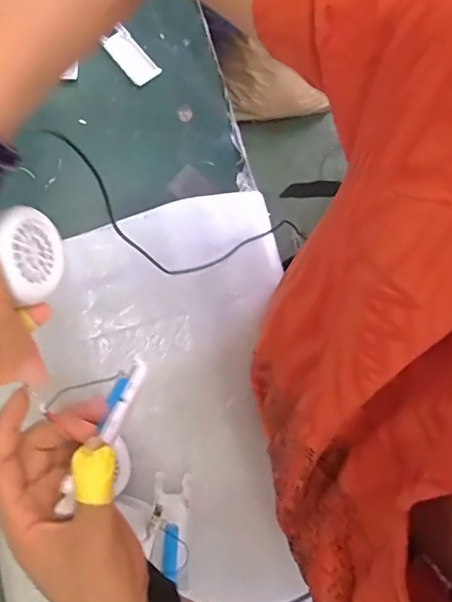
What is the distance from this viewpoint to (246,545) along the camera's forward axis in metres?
0.572

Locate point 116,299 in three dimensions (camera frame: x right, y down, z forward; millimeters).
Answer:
(-130, -7, 571)

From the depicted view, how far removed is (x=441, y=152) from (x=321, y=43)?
0.212 feet

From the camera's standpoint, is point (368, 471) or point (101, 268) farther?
point (101, 268)

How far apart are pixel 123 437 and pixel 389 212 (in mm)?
422

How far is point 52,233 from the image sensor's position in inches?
11.39

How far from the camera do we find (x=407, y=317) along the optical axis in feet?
0.733

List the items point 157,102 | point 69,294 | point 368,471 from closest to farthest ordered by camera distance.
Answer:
1. point 368,471
2. point 69,294
3. point 157,102

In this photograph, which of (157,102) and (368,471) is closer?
(368,471)

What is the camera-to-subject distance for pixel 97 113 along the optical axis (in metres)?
0.605

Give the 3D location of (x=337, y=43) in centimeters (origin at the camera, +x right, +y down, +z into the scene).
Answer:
(4.5, -10.7, 19.8)

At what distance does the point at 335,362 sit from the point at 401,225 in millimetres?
80

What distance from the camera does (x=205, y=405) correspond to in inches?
23.32

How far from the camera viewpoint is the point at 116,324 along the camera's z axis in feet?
1.872

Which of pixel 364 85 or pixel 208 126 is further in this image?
pixel 208 126

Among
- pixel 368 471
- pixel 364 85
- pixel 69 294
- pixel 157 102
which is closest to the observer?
pixel 364 85

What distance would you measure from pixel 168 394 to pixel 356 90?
43.2cm

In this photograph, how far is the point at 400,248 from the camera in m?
0.218

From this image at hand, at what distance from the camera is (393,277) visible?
8.77 inches

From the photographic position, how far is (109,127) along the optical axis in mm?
606

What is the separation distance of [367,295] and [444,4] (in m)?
0.119

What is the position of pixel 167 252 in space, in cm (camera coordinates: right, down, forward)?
(-7.4, -6.4, 59.0)

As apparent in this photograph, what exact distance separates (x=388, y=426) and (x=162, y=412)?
34.8 cm
